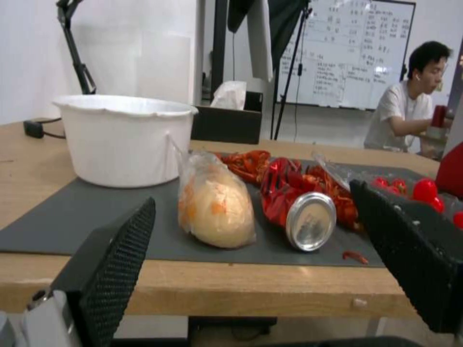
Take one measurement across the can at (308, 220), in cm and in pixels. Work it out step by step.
Real size ≈ 5.0 cm
Edge pixels: (288, 210), (332, 232)
Size in pixels = √((332 - 288)² + (232 - 210)²) = 49 px
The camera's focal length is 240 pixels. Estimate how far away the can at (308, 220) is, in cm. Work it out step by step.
Depth = focal length × real size / size in pixels = 240 × 5.0 / 49 = 24.5 cm
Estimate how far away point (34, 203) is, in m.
0.288
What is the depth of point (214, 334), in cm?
119.0
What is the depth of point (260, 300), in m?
0.195
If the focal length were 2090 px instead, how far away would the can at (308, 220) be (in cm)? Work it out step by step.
Depth = focal length × real size / size in pixels = 2090 × 5.0 / 49 = 213.3 cm
